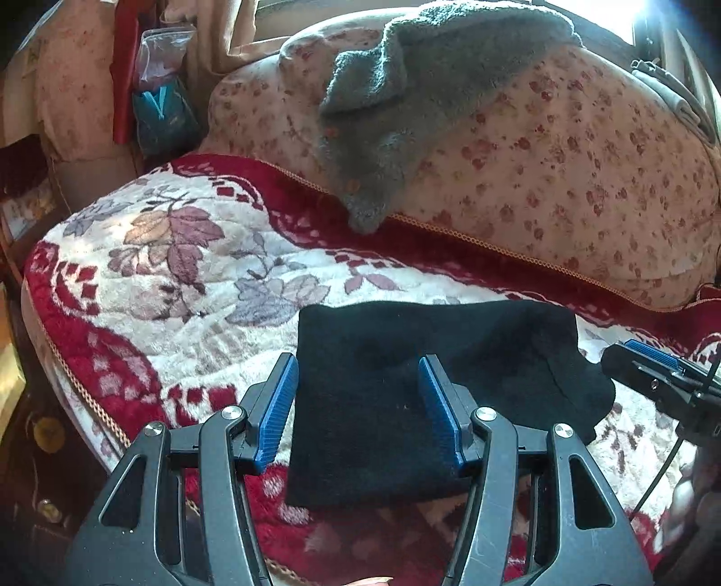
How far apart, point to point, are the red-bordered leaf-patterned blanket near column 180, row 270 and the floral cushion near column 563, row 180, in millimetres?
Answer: 633 mm
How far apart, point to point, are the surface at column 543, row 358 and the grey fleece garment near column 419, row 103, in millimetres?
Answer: 435 mm
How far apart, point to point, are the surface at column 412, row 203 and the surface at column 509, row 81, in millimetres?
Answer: 327 mm
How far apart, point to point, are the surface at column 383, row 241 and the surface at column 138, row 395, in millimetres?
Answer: 415 mm
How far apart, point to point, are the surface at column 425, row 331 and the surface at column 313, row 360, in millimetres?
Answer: 81 mm
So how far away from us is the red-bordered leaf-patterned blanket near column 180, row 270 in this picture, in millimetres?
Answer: 306 mm
